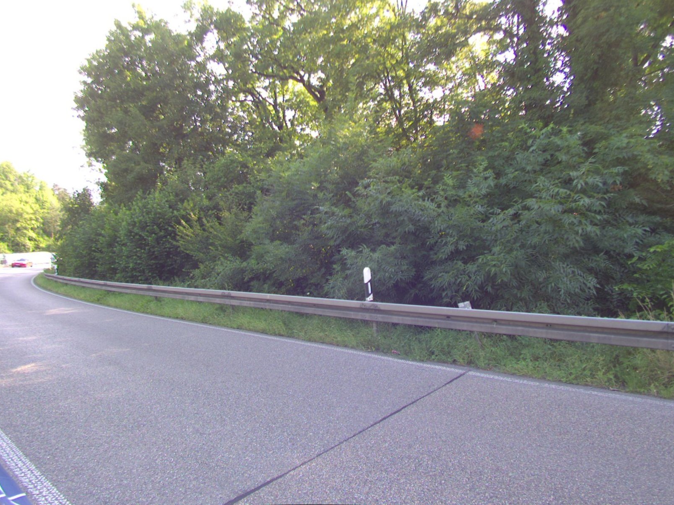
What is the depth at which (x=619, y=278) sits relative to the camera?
8420 millimetres

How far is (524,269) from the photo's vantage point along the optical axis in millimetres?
6730

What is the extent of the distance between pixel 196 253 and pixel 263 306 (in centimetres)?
729

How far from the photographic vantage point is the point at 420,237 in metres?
8.02

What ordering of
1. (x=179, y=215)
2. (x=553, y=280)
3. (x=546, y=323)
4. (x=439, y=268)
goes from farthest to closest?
(x=179, y=215) > (x=439, y=268) > (x=553, y=280) > (x=546, y=323)

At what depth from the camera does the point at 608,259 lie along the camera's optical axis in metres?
7.28

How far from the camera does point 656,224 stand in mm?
8860

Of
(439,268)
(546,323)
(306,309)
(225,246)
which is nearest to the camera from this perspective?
(546,323)

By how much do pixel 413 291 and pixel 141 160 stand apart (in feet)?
78.4

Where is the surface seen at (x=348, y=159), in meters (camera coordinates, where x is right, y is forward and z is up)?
(0.29, 10.75, 2.31)

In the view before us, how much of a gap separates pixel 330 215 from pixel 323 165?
1.40 metres

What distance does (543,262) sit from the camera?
7328 mm

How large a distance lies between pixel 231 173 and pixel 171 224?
6048 mm

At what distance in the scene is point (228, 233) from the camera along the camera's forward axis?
49.1 ft

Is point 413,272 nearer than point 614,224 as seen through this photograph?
Yes

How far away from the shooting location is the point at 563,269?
6.60m

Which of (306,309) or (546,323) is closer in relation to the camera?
(546,323)

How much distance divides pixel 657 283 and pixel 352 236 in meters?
5.43

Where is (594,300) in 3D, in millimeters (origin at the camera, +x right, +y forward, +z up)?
(4196, 7107, -764)

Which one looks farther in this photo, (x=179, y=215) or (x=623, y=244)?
(x=179, y=215)

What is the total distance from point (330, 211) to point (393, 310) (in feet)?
9.28

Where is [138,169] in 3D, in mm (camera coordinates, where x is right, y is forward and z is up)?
(-11655, 24134, 4755)

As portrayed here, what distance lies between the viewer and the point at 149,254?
659 inches
